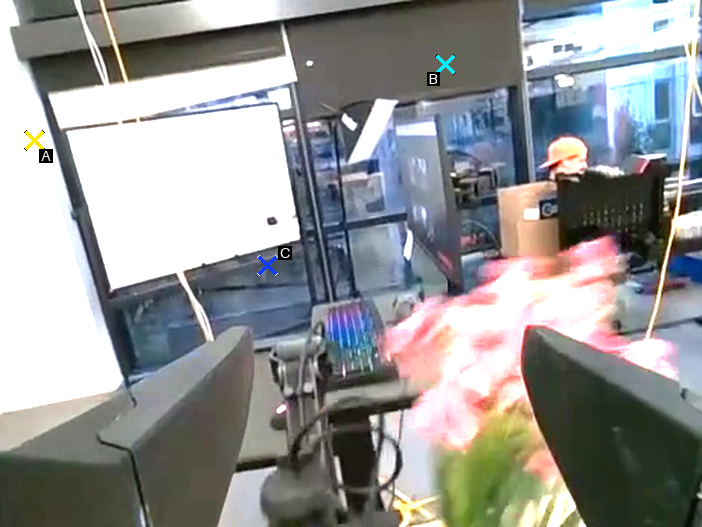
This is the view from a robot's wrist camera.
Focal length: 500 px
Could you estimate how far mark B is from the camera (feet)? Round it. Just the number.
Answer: 11
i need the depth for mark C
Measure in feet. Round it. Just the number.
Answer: 11
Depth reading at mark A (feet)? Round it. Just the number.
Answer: 10
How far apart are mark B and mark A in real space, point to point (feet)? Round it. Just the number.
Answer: 9
